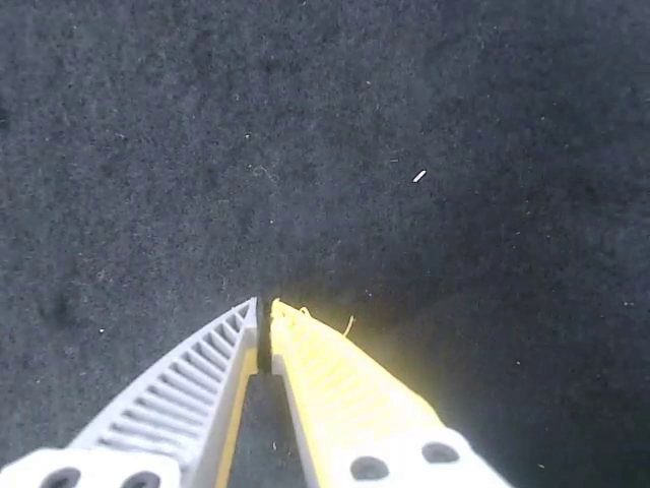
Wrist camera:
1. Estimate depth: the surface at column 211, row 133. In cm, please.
Approx. 14 cm.
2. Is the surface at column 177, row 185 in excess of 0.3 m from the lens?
No.
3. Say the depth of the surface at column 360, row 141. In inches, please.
Approx. 5 in.
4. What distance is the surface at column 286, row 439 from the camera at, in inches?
Approx. 5 in.
